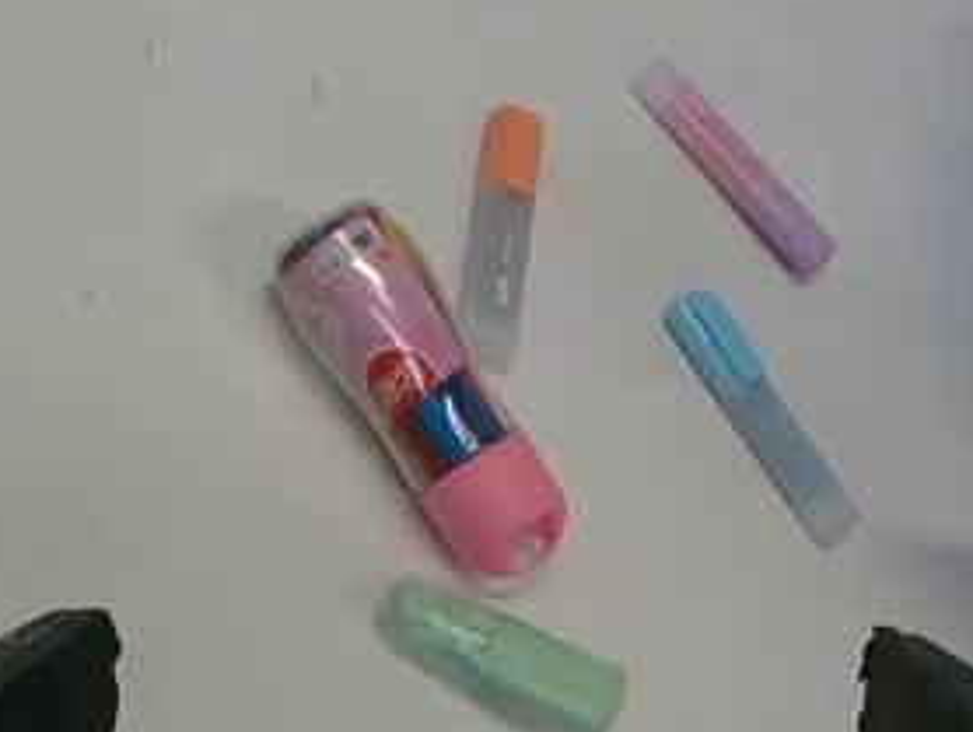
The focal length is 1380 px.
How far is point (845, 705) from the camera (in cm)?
54.1
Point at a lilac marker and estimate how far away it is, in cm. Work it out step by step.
Location: (687, 117)
Edge pixels: (646, 67), (820, 264)
Span in pixels = sqrt((820 - 646)^2 + (264 - 67)^2) = 263 px
Actual span: about 11.7 cm
Distance from the camera = focal length * actual span / span in pixels = 1380 * 11.7 / 263 = 61.4 cm
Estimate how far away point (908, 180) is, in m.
0.692
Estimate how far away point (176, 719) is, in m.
0.405
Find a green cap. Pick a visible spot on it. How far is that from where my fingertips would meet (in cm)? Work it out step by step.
Where the fingertips would meet: pixel (479, 654), depth: about 14.9 cm
Green cap: pixel (561, 695), depth: about 46.7 cm
Forward = object depth - fingertip depth = 46.7 - 14.9 = 31.8 cm
Right of the fingertips: about 1.5 cm
Down from the fingertips: about 4.9 cm
Straight-line distance = sqrt(forward^2 + right^2 + down^2) = sqrt(31.8^2 + 1.5^2 + 4.9^2) = 32.2 cm
